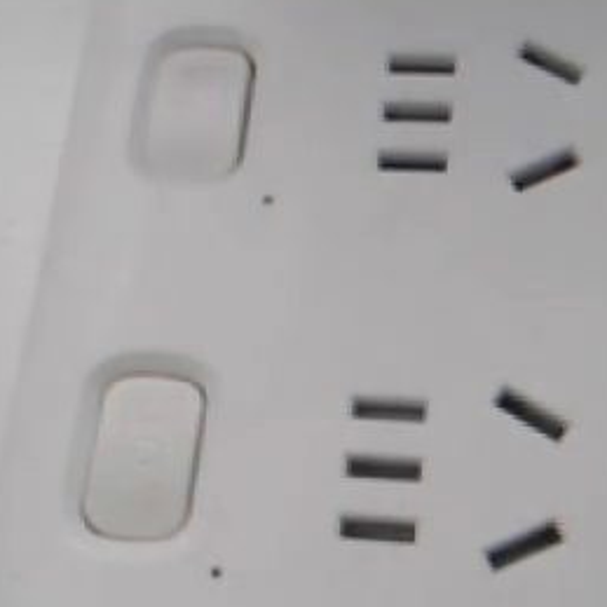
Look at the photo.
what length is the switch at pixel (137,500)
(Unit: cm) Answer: Taking its longest dimension, the switch at pixel (137,500) measures about 1.7 cm.
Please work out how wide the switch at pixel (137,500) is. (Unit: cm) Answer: To fit around the switch at pixel (137,500), the fingers should spread 1.1 cm.
